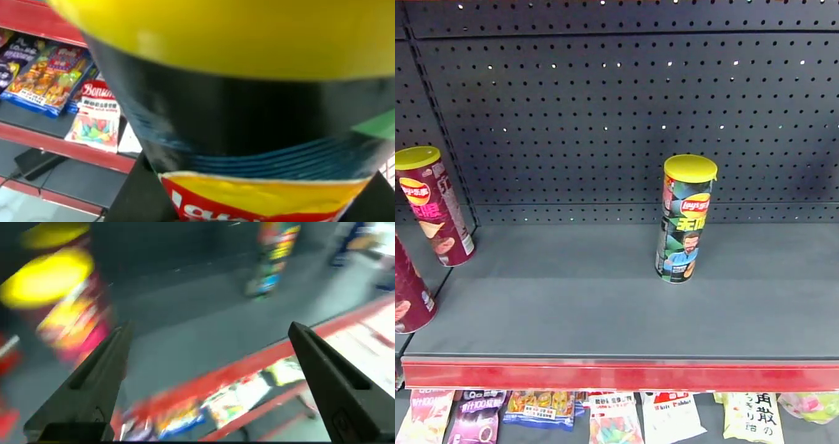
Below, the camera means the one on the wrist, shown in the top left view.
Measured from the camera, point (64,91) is 74.1 centimetres away.
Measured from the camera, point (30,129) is 71.6 centimetres away.
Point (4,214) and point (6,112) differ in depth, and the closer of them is point (6,112).
